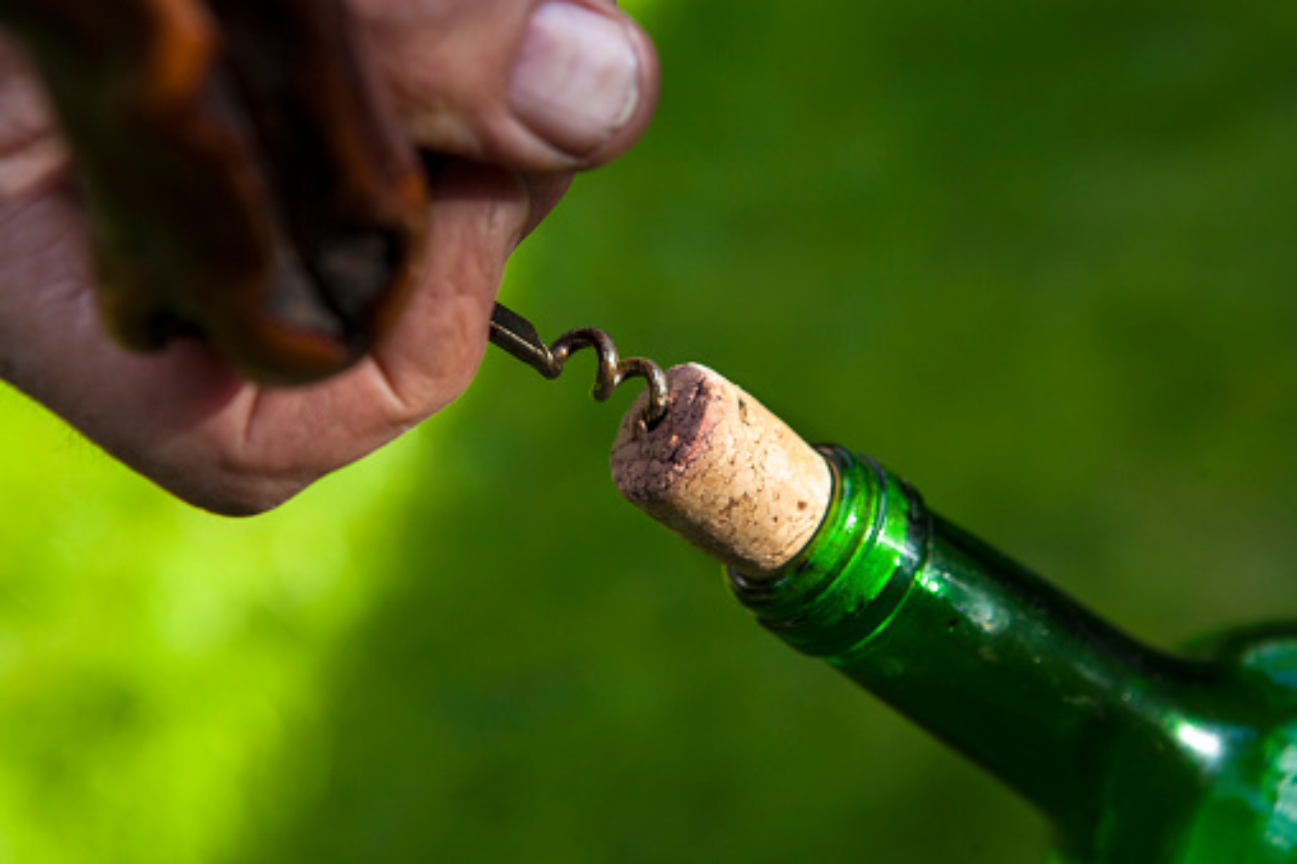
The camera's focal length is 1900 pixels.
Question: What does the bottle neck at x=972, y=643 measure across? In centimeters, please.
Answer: About 2.9 centimeters.

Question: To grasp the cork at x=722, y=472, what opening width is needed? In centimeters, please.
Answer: About 2.2 centimeters.

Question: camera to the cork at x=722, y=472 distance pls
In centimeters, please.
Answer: About 27.9 centimeters.

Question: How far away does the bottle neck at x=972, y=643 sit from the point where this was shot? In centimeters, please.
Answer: About 29.5 centimeters.

